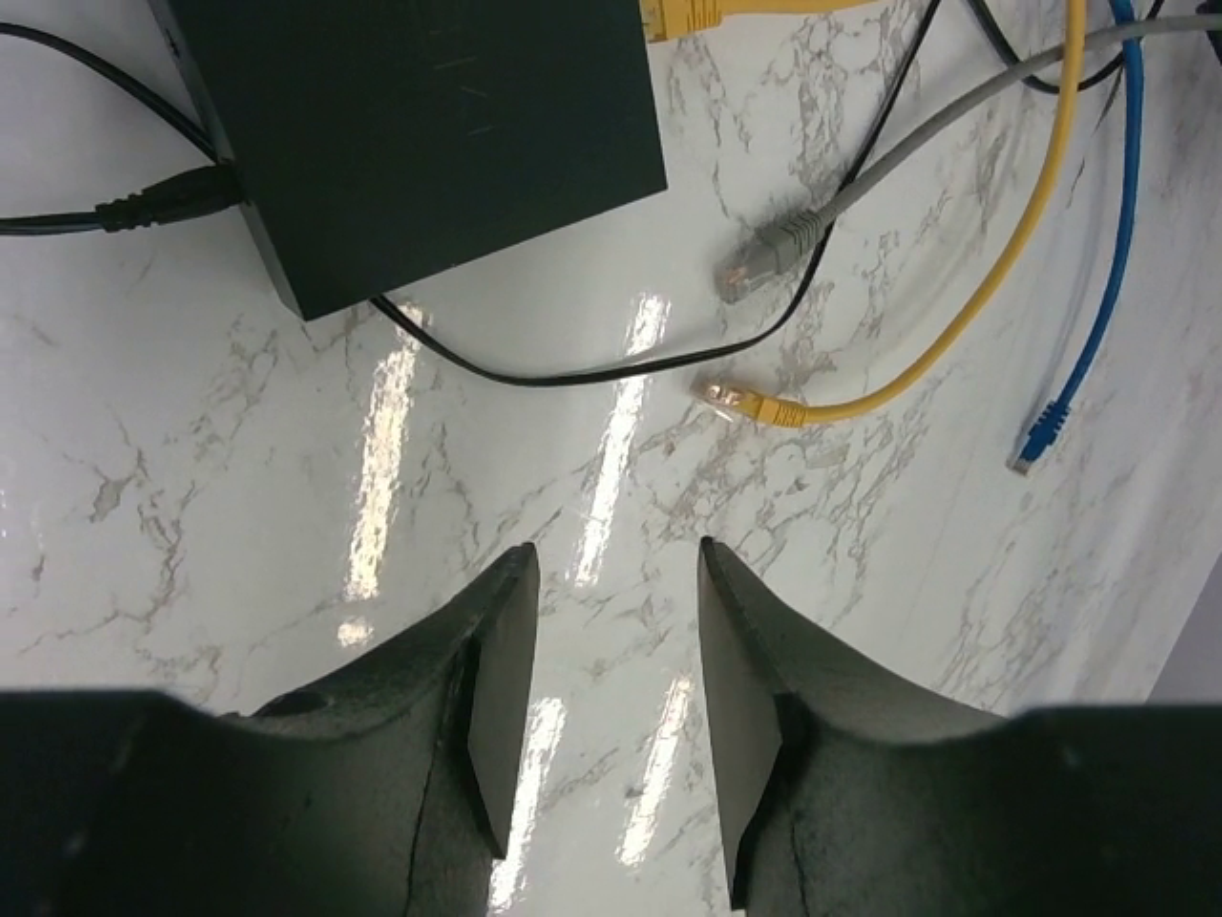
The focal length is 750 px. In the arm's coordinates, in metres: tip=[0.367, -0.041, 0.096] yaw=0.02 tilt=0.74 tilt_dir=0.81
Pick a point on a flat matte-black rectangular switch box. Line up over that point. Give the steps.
Flat matte-black rectangular switch box: pixel (438, 117)
Spot straight below the gripper: (452, 430)
Gap right in the image ~ -0.008 m
Gap up in the image ~ 0.082 m
Image right, in the arm's axes = (cos(yaw), sin(yaw)) = (cos(0.02), sin(0.02)) = (1.000, 0.020)
Image up, in the arm's axes = (-sin(yaw), cos(yaw)) = (-0.020, 1.000)
Move = gap right * image right + gap up * image up = -0.008 * (1.000, 0.020) + 0.082 * (-0.020, 1.000) = (-0.010, 0.082) m
Target = tip + move = (0.367, -0.041) + (-0.010, 0.082) = (0.357, 0.041) m
Distance to move = sqrt((-0.010)**2 + 0.082**2) = 0.083 m
Already lined up (within 0.02 m)? 0.083 >= 0.02, so no
